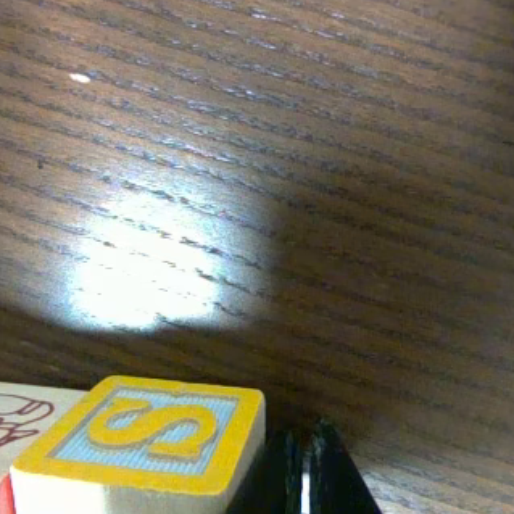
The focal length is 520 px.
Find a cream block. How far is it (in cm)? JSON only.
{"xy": [126, 477], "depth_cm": 7.4}
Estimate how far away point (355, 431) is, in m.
0.093
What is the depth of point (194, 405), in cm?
8.7
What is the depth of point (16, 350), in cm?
9.5
